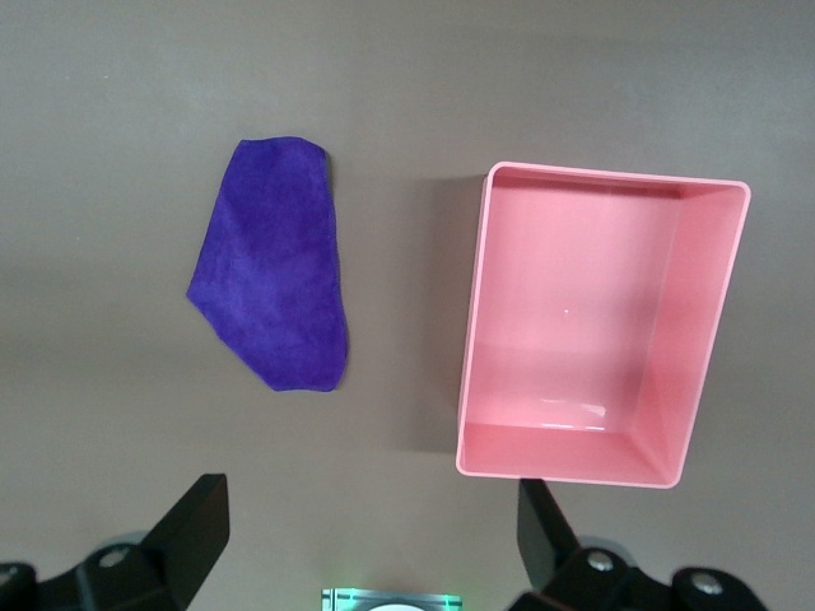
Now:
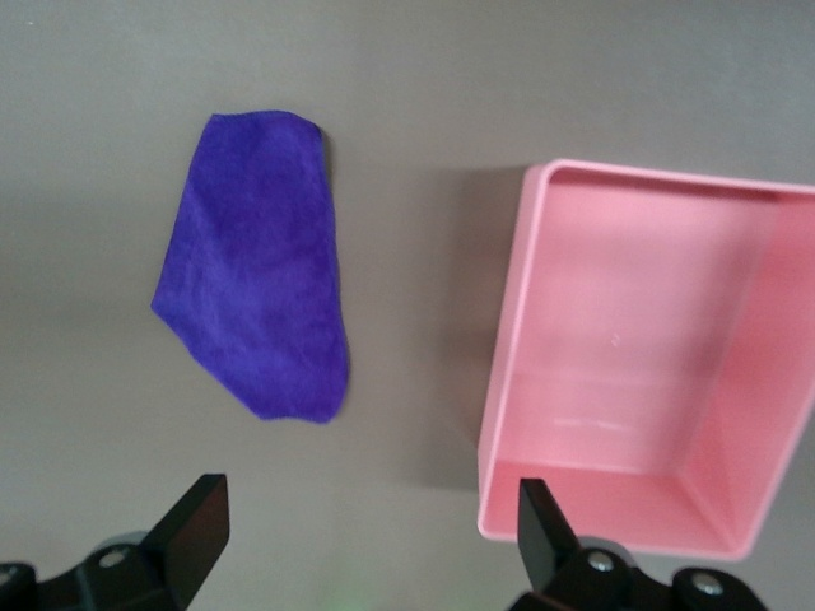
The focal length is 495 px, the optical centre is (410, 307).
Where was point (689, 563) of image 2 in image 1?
[646, 515]
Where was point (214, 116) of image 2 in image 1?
[242, 141]
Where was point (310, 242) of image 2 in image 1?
[316, 239]
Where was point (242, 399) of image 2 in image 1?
[259, 373]
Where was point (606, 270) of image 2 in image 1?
[553, 256]
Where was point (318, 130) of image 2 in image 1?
[322, 151]
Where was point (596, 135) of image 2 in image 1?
[536, 150]
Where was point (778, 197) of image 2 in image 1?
[683, 189]
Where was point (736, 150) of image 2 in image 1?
[645, 159]
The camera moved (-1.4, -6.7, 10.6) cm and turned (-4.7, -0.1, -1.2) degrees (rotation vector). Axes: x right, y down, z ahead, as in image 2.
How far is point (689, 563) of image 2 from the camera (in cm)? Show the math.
In image 1: (646, 515)
Lens distortion: small
Corrected for the turn = (646, 515) rotated by (4.7, 0.1, 1.2) degrees = (636, 474)
Disparity in y = 474 - 563 = -89 px
Pixels from centre = 474 - 307 = 167 px
Depth = (focal length * move down - pixels from centre * move ahead) / disparity = (495 * (-6.7) - 167 * 10.6) / (-89) = (-3316.5 - 1770.2) / (-89) = -5086.7 / (-89) = 57.2 cm
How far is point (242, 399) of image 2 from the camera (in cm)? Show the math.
In image 1: (259, 373)
Lens distortion: small
Corrected for the turn = (259, 373) rotated by (4.7, 0.1, 1.2) degrees = (260, 329)
Disparity in y = 329 - 399 = -70 px
Pixels from centre = 329 - 307 = 22 px
Depth = (focal length * move down - pixels from centre * move ahead) / disparity = (495 * (-6.7) - 22 * 10.6) / (-70) = (-3316.5 - 233.2) / (-70) = -3549.7 / (-70) = 50.7 cm
